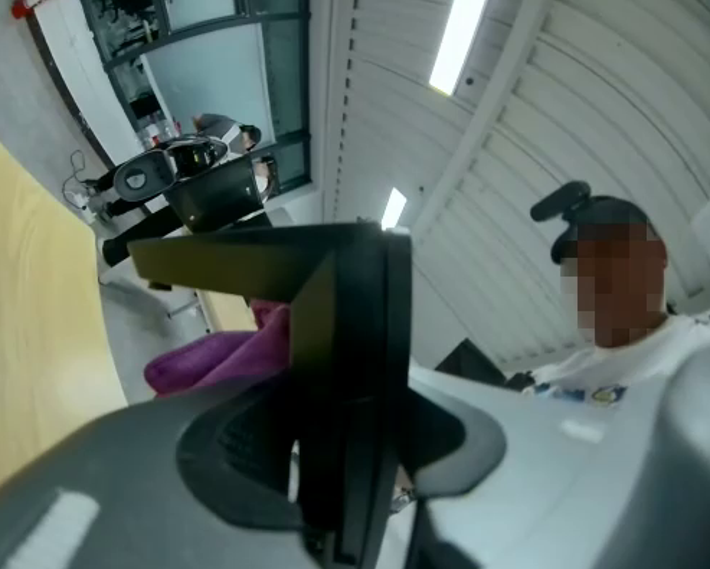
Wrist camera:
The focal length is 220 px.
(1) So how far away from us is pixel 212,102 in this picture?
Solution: Depth: 1.569 m.
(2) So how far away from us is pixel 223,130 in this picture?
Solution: Depth: 1.172 m.
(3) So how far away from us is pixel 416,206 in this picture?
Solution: Depth: 2.290 m.
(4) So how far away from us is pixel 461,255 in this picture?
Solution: Depth: 2.129 m.
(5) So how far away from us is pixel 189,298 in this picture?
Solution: Depth: 2.181 m.
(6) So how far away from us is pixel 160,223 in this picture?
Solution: Depth: 1.093 m.
